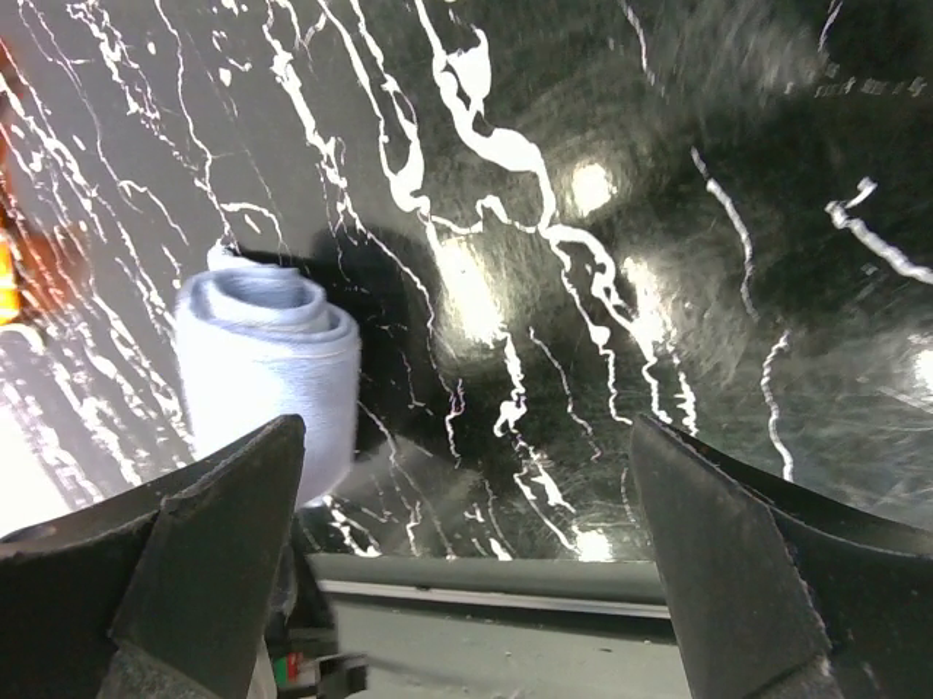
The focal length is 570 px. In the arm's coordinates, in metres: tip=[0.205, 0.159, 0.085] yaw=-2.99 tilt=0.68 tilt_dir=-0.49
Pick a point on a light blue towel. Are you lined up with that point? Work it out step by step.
Light blue towel: pixel (267, 350)
Going straight down, the gripper lands at: (582, 326)
Error right in the picture ≈ -0.104 m
Error up in the picture ≈ -0.013 m
Picture right, in the arm's axes = (cos(yaw), sin(yaw)) = (cos(-2.99), sin(-2.99)) = (-0.989, -0.151)
Picture up, in the arm's axes = (-sin(yaw), cos(yaw)) = (0.151, -0.989)
Move = error right × picture right + error up × picture up = -0.104 × (-0.989, -0.151) + (-0.013) × (0.151, -0.989) = (0.101, 0.029) m
Goal = tip + move = (0.205, 0.159) + (0.101, 0.029) = (0.306, 0.188) m
Length of the move = √(0.101² + 0.029²) = 0.105 m
Lined up (within 0.02 m)? 0.105 ≥ 0.02, so no
